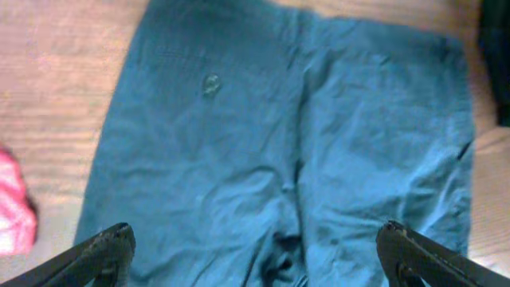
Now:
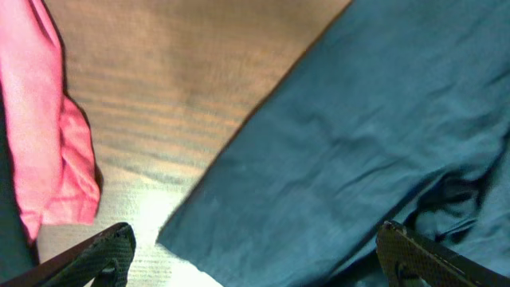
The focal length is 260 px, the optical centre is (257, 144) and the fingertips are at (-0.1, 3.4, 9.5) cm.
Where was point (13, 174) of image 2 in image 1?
out of view
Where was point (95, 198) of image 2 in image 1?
[30, 224]
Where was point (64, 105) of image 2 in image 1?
out of view
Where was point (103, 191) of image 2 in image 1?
[39, 217]
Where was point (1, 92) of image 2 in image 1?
out of view
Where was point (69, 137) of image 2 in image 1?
out of view
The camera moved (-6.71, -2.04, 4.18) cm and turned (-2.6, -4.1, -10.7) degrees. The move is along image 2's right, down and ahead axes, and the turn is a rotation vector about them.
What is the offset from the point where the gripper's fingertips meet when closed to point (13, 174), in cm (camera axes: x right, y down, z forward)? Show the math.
In image 1: out of view, so can't triangulate
Depth: about 19.4 cm
Right of the camera: about -18.5 cm
Down from the camera: about 2.3 cm
Offset = (right, down, depth) - fingertips = (-18.5, 2.3, 19.4) - (-0.1, 3.4, 9.5) = (-18.4, -1.1, 9.9) cm
Would closing now pinch that exact spot? no
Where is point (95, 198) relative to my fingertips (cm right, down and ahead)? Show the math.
In image 1: (30, 224)
Lens distortion: small
Without the rotation = (30, 224) rotated by (2.6, 4.1, 10.7) degrees = (54, 168)
Shift in x = 54 - 95 = -41 px
Pixels from centre = 54 - 257 = -203 px
Depth = (focal length * move right - pixels from centre * move ahead) / shift = (260 * (-6.71) - (-203) * 4.18) / (-41) = (-1744.6 - (-848.54)) / (-41) = -896.06 / (-41) = 21.9 cm
Right of the camera: about -13.8 cm
Down from the camera: about 4.6 cm
Offset = (right, down, depth) - fingertips = (-13.8, 4.6, 21.9) - (-0.1, 3.4, 9.5) = (-13.7, 1.2, 12.4) cm
Would closing now pinch that exact spot? no
